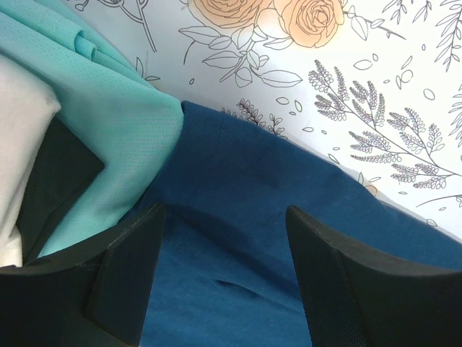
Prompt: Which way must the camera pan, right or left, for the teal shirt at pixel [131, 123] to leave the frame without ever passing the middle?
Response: right

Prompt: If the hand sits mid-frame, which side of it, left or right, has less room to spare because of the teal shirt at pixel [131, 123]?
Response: left

